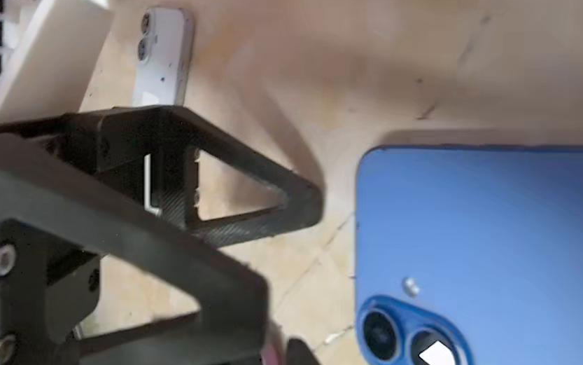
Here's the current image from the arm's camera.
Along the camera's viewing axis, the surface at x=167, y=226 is 109mm out.
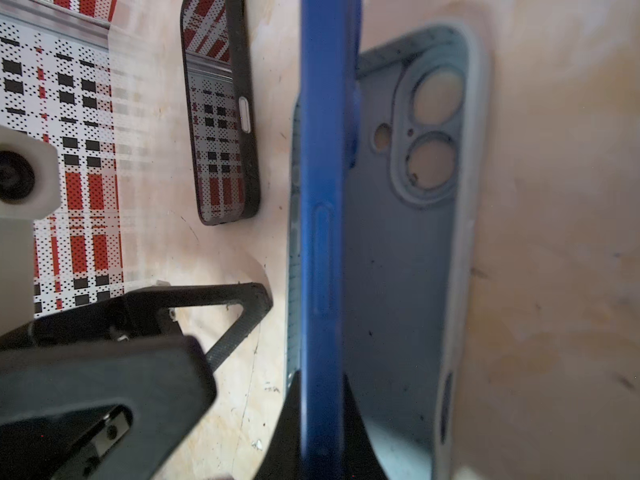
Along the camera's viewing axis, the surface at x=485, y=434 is 78mm out.
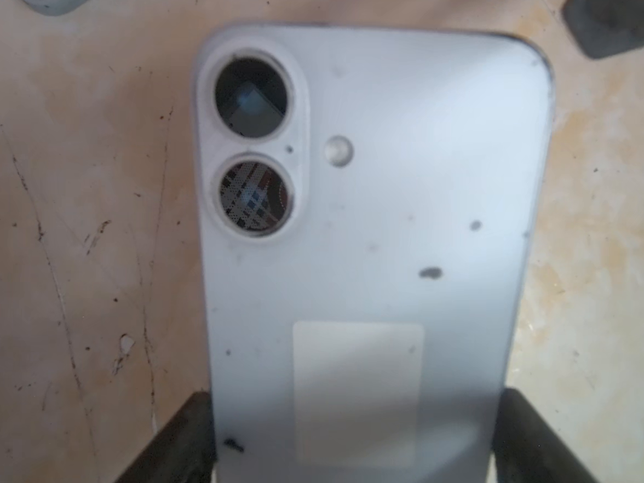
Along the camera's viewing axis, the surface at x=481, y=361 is 83mm out.
